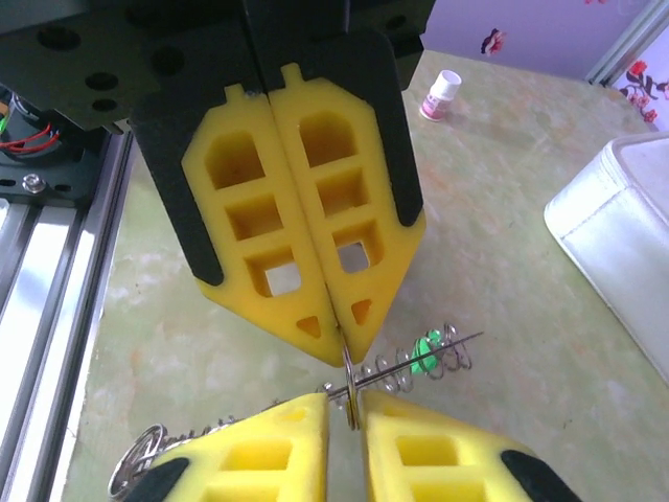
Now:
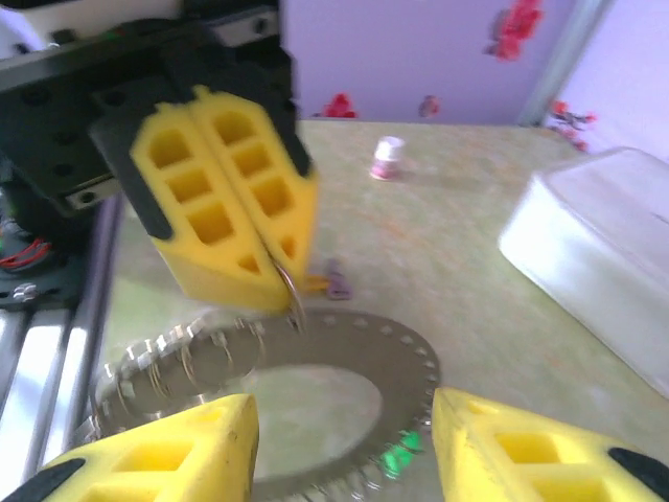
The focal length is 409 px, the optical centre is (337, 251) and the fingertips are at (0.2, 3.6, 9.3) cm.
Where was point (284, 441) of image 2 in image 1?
[291, 387]
